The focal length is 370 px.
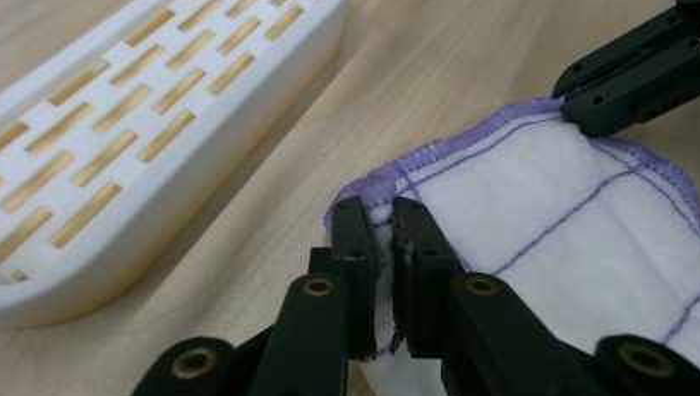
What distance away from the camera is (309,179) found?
0.420 feet

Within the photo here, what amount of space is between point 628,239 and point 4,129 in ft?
0.61

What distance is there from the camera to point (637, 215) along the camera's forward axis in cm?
11.2

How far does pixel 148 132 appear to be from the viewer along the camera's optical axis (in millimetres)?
115

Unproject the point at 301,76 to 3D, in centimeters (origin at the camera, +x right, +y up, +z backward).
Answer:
(-1.8, 4.4, -13.4)

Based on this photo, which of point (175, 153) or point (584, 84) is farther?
point (584, 84)

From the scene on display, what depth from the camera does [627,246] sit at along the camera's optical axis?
0.340 feet

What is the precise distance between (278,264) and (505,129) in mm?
88

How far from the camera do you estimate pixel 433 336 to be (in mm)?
74

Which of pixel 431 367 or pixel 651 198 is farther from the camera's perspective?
pixel 651 198

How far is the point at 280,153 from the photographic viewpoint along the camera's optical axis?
131 mm

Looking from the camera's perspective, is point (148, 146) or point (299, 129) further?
point (299, 129)

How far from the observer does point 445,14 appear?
0.17m

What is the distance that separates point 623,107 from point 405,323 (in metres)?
0.11

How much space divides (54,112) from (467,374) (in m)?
0.14

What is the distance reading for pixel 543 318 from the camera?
0.308ft

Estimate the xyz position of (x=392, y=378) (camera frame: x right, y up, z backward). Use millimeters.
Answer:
(10, -42, -86)

